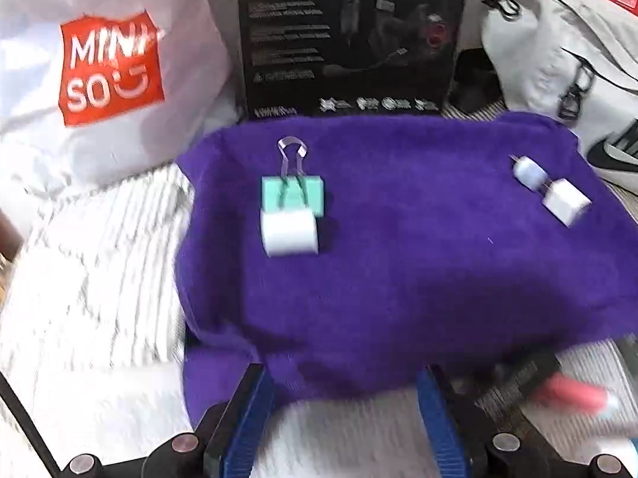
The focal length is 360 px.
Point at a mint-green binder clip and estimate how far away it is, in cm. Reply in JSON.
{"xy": [291, 192], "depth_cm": 24.4}
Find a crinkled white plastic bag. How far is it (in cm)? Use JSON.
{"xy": [97, 48], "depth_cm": 16.8}
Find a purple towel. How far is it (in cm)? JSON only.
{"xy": [410, 248], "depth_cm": 23.7}
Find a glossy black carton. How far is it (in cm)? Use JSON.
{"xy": [351, 7], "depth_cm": 25.0}
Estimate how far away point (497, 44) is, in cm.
31.7
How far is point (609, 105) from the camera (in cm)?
25.2
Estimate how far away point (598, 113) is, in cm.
26.3
